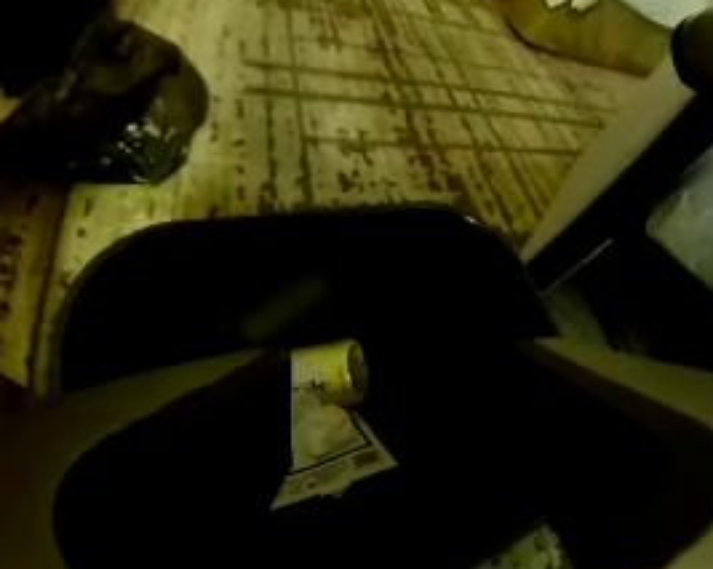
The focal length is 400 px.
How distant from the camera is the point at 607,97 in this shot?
3.649 ft

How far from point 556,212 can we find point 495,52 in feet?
2.306

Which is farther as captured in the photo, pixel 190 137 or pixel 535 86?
pixel 535 86

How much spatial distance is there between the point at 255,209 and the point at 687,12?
161.3 cm

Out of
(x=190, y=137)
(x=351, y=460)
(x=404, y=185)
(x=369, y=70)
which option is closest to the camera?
(x=351, y=460)

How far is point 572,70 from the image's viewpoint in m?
1.130

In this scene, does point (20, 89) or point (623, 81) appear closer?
point (20, 89)

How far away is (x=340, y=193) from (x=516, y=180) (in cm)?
39.3

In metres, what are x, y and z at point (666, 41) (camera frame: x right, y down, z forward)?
(1.227, -0.859, 1.105)

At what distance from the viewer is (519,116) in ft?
2.966

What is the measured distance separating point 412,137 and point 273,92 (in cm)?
29.0

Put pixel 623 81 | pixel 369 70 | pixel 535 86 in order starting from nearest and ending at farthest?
pixel 369 70 → pixel 535 86 → pixel 623 81

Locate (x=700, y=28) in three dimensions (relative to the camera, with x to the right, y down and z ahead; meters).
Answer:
(0.094, -0.061, 0.071)

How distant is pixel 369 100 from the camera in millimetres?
769

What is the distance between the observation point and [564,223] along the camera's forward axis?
1.686ft

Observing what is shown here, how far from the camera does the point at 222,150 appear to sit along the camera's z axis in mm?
618

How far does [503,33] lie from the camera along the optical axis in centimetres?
111.2

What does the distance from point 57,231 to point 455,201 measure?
2.071ft

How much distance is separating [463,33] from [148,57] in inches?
37.08

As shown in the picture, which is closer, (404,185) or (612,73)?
(404,185)

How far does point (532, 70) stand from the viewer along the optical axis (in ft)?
3.418

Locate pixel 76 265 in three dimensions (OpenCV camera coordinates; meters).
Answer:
(-0.360, -0.003, 0.486)

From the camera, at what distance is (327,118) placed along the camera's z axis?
0.712 metres
